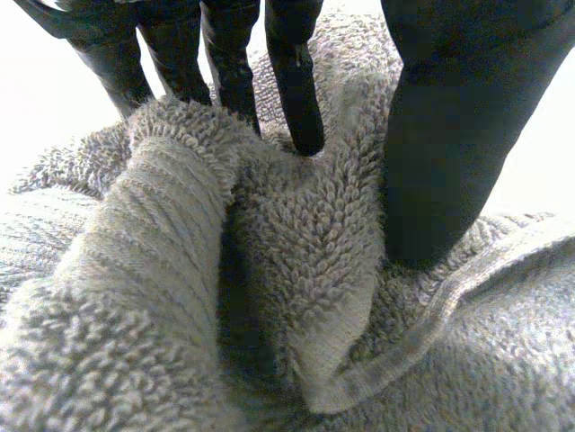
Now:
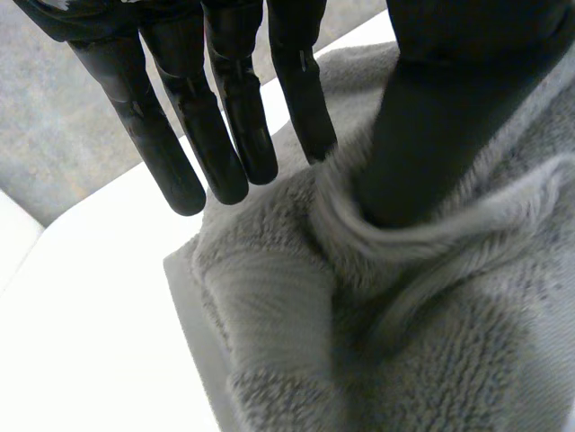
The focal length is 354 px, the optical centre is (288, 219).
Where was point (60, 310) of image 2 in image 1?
out of view
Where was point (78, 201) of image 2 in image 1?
out of view
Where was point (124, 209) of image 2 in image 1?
out of view
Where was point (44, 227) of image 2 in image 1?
out of view
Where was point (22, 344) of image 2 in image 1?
out of view
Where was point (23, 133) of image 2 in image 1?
out of view
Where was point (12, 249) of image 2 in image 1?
out of view
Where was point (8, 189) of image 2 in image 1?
out of view
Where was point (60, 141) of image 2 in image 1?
out of view
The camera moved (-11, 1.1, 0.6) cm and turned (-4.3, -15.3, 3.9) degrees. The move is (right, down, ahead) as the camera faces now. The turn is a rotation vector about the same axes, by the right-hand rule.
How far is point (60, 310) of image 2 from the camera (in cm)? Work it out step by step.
In image 1: out of view, so can't triangulate
Depth by eye ≈ 35.9 cm
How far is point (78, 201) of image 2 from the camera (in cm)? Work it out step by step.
In image 1: out of view, so can't triangulate
Depth by eye ≈ 63.2 cm
